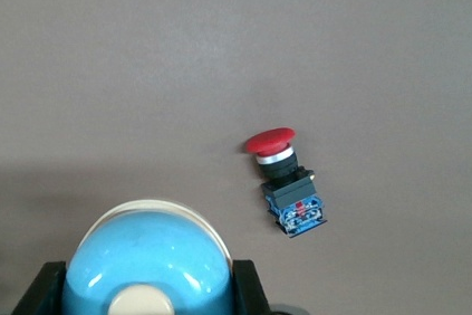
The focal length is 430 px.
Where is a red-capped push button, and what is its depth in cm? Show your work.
Pixel: (271, 142)
Opposite edges: (247, 150), (295, 134)
Size in pixels = √((295 − 247)² + (150 − 134)²) = 51 px
Real size ≈ 3.7 cm
Distance = focal length × real size / size in pixels = 430 × 3.7 / 51 = 31.2 cm
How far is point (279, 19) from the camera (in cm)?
34.6
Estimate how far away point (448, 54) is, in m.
0.361
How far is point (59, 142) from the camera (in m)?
0.333
